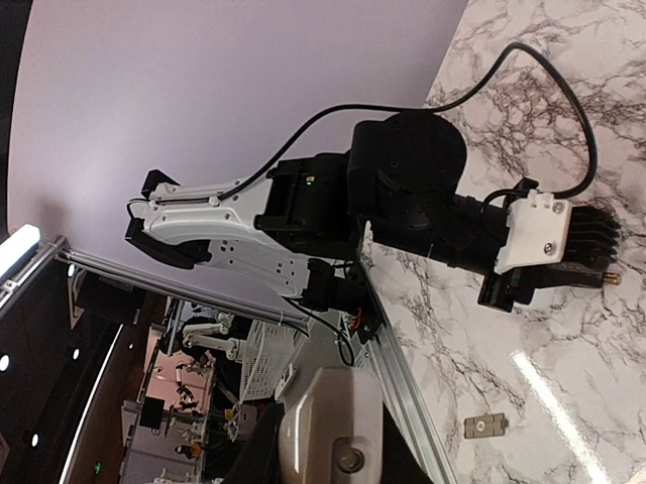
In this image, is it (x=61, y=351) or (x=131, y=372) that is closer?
(x=61, y=351)

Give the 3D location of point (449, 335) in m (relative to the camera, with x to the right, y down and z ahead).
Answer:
(0.169, 0.120, 0.404)

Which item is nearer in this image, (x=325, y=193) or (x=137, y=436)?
(x=325, y=193)

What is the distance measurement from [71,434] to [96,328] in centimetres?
162.9

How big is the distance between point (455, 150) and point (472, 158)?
1.037 feet

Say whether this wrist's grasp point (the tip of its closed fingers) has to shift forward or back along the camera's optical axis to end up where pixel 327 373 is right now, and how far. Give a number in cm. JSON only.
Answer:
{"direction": "back", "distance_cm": 2.7}

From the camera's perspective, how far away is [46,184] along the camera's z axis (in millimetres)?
675

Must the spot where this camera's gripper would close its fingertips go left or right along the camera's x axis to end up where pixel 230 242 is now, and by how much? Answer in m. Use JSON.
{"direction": "left", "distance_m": 0.120}

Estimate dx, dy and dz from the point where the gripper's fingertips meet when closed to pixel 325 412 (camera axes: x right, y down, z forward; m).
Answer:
(0.000, -0.018, -0.033)

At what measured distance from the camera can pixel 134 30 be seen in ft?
1.856

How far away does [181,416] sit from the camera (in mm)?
2835

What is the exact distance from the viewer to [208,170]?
0.723 metres

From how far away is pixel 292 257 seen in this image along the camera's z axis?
56.3 centimetres

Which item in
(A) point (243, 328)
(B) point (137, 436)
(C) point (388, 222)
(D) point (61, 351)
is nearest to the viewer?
(C) point (388, 222)

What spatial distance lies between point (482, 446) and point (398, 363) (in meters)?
0.210

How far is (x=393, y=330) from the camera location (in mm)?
535

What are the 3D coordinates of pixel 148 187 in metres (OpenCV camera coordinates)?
(-0.190, -0.060, 0.365)

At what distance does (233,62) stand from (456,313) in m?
0.608

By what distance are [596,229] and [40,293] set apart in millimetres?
4423

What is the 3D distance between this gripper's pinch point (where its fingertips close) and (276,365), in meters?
0.939

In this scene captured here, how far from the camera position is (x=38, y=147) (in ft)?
2.079

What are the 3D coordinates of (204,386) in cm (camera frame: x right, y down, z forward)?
(-122.0, 162.3, 347.3)

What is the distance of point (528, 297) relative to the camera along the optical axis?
0.708 ft

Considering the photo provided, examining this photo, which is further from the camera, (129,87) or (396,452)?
(129,87)

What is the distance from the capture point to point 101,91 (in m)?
0.609

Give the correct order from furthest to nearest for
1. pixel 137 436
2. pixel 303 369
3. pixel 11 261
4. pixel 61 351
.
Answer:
pixel 61 351 > pixel 137 436 > pixel 303 369 > pixel 11 261

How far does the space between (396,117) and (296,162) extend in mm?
106
